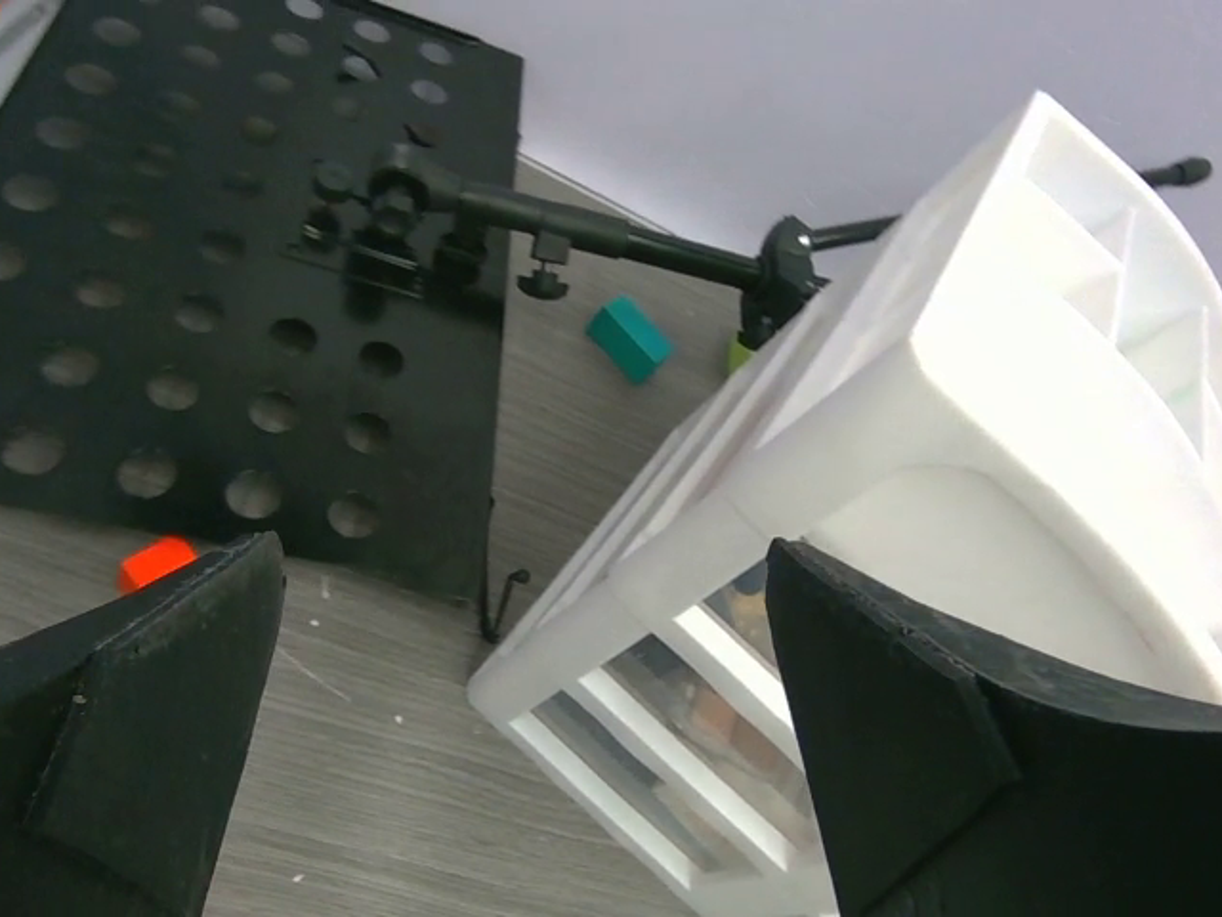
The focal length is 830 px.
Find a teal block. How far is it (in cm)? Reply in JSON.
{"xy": [623, 333], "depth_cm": 51.6}
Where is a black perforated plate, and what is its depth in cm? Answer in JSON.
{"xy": [117, 371], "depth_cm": 35.5}
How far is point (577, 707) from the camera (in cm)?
33.4
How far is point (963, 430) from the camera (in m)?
0.182
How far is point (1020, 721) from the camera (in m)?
0.072
